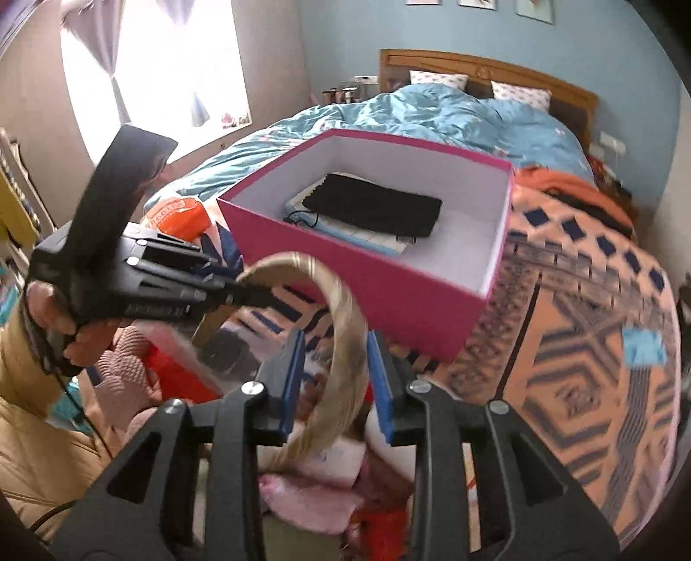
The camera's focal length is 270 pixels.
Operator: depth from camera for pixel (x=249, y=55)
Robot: 170.9 centimeters
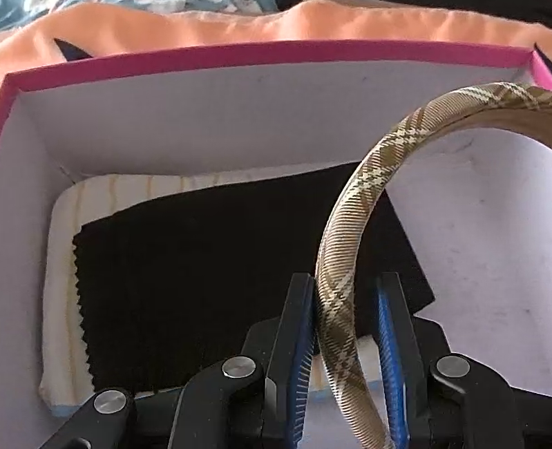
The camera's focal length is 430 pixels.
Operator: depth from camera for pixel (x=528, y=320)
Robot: 22.4 centimeters
